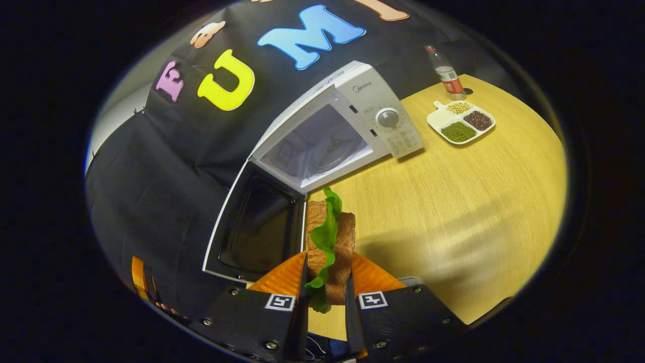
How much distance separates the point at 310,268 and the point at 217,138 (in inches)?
34.96

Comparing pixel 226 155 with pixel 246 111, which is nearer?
pixel 246 111

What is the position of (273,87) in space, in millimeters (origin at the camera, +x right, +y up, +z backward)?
(-209, 448, -520)

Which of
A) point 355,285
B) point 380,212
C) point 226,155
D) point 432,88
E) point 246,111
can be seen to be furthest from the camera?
point 226,155

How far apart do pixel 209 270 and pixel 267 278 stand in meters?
0.188

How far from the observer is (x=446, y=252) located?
0.182m

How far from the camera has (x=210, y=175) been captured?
837 millimetres

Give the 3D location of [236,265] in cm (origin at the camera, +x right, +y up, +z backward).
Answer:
(-15.9, -16.4, -22.6)

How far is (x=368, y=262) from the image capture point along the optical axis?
113 millimetres

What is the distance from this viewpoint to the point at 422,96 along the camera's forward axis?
440 mm

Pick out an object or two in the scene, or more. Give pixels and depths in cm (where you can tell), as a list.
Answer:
- divided dish (461, 123)
- sandwich (329, 247): 11.1 cm
- microwave (347, 126)
- wooden table (463, 212)

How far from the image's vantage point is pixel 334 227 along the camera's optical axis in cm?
11.8

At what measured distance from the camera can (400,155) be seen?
1.120ft

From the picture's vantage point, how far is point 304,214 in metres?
0.459

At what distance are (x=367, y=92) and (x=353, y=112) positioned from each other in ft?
0.231

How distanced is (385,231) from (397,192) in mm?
98

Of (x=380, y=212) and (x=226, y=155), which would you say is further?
(x=226, y=155)

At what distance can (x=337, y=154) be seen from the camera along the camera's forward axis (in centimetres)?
47.3
